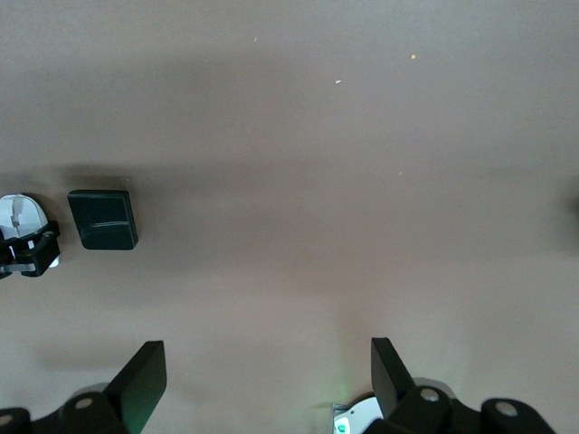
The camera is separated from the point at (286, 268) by 20 in.
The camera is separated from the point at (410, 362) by 24 in.
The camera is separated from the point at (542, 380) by 25 in.
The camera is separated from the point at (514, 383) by 25 in.
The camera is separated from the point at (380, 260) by 20 in.
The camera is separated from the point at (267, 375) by 24 in.
